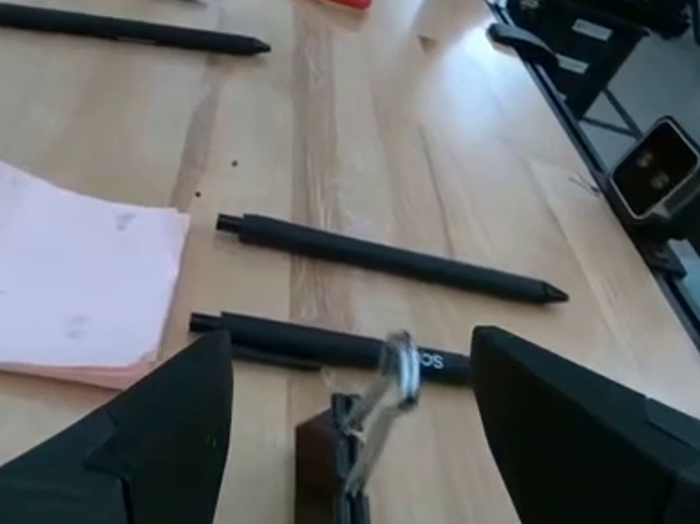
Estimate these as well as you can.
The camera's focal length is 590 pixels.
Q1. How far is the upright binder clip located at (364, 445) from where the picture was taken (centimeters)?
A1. 12.1 centimeters

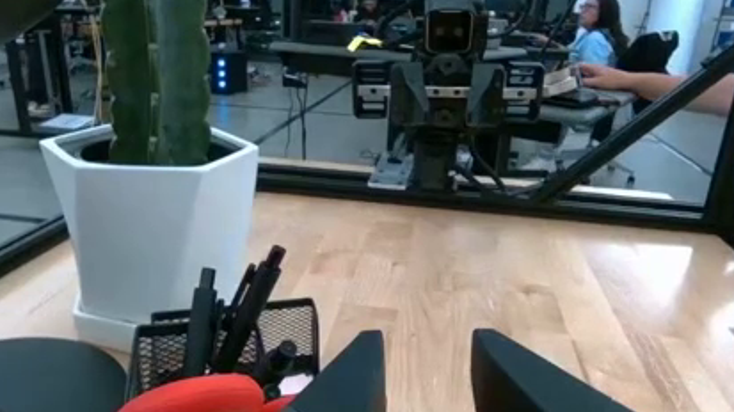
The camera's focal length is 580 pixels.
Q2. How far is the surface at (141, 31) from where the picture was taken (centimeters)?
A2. 36.8 centimeters

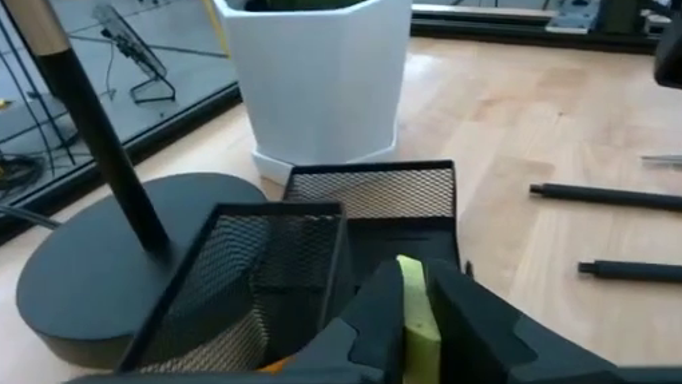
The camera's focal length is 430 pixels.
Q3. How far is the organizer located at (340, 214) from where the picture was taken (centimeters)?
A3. 16.1 centimeters

